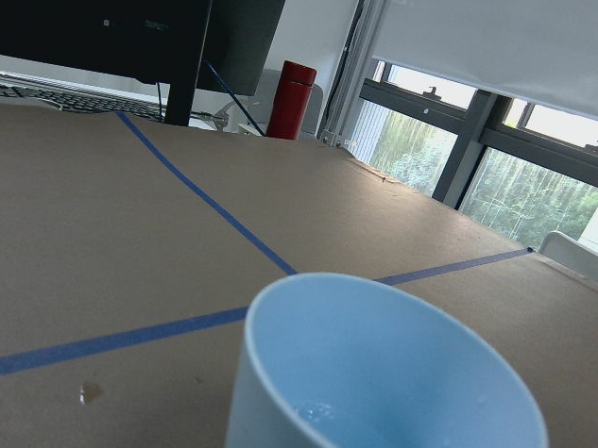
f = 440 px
Is the point at (462, 333) nearer the camera than the point at (144, 204) is? (yes/no)
Answer:
yes
Is the cup at pixel (374, 374) nearer the camera than the point at (169, 217) is? (yes/no)
Answer:
yes
Is the point at (24, 17) nearer the camera than the point at (121, 235) is? (yes/no)
Answer:
no
Say the depth of the point at (218, 412).
Answer:
7.4 inches
